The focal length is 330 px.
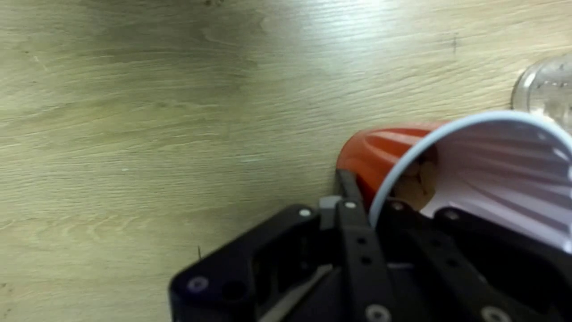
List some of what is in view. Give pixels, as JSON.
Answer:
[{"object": "orange cup", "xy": [373, 150]}, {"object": "transparent cup", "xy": [547, 87]}]

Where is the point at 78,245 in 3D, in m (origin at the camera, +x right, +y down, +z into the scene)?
(-0.209, 0.084, 0.327)

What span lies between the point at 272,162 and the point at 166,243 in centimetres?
13.3

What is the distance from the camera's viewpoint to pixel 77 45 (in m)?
0.28

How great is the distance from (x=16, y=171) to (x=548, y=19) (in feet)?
1.58

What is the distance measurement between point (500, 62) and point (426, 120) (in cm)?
7.1

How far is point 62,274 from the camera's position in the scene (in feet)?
1.10

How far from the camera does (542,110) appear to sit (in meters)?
0.23

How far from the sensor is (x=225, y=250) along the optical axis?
10.0 cm

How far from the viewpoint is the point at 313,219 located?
12.0 centimetres

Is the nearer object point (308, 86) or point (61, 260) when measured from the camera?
point (308, 86)

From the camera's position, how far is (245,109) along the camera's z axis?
28.4 cm

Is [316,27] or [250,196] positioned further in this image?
[250,196]

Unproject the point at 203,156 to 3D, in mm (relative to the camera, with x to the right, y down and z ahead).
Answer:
(-77, -4, 296)

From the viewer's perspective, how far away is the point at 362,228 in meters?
0.10

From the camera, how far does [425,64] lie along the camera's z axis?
0.27 meters

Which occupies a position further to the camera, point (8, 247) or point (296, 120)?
point (8, 247)

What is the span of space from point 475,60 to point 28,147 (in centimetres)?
40.3
